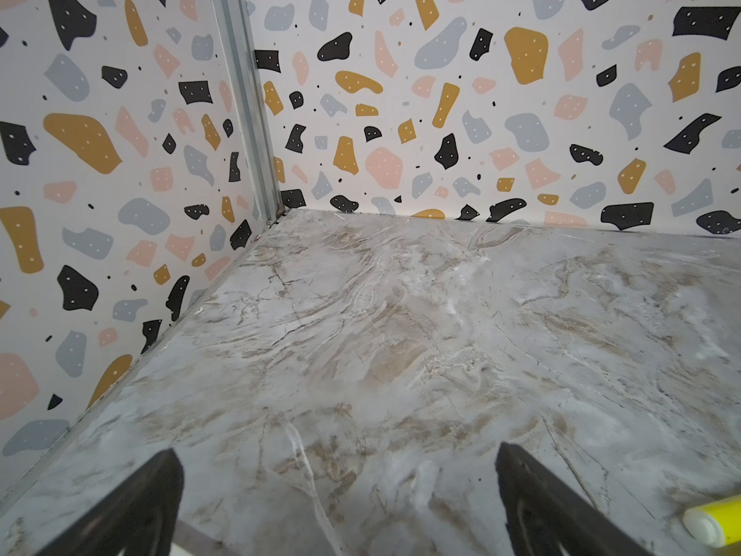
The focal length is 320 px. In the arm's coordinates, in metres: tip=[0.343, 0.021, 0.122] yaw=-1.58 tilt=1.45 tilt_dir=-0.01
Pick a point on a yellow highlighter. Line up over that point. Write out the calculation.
Yellow highlighter: at (716, 517)
Spot straight below the gripper: below the image
Error right in the image ≈ 0.184 m
Error up in the image ≈ 0.021 m
Image right, in the arm's axes = (cos(yaw), sin(yaw)) = (cos(-1.58), sin(-1.58)) = (-0.009, -1.000)
Image up, in the arm's axes = (-sin(yaw), cos(yaw)) = (1.000, -0.009)
Move = error right * image right + error up * image up = 0.184 * (-0.009, -1.000) + 0.021 * (1.000, -0.009) = (0.019, -0.184) m
New position = tip + move = (0.343, 0.021) + (0.019, -0.184) = (0.362, -0.163) m
Length of the move = sqrt(0.019^2 + (-0.184)^2) = 0.185 m
Lined up already (within 0.02 m)? 0.185 >= 0.02, so no
